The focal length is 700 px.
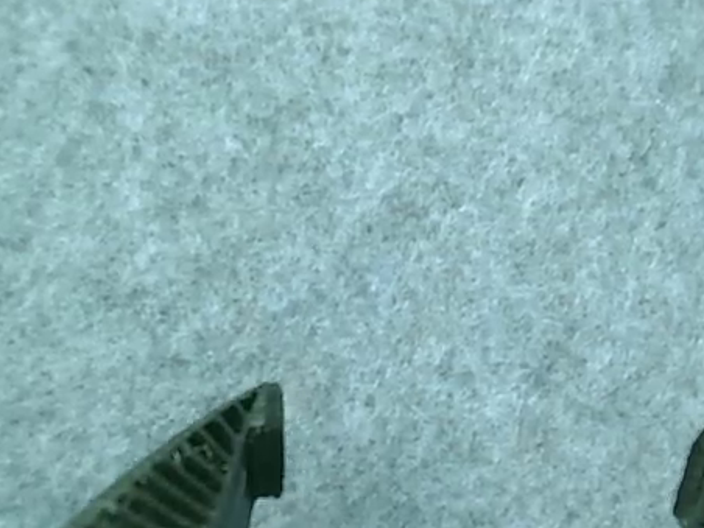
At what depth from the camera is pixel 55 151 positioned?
5.63 inches

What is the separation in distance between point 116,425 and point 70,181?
5.0cm

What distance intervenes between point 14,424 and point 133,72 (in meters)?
0.075

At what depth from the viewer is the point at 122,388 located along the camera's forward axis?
0.459 ft

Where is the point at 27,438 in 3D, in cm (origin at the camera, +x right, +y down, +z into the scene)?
(-6.2, 3.3, 13.4)

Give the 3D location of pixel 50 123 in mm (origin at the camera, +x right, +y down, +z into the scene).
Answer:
(-62, -29, 144)

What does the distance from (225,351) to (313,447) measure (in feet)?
0.091

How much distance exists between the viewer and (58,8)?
0.484ft

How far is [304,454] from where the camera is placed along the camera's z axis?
0.485 feet

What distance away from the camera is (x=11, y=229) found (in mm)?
139

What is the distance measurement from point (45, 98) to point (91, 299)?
42mm

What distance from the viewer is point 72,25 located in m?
0.148

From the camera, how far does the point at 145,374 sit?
0.464ft

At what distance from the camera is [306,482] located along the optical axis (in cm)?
14.7

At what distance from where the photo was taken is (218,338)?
0.479 feet

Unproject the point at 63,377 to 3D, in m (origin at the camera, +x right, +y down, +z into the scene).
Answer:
(-0.057, 0.022, 0.137)

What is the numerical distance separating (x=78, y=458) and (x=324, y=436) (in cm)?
4.9
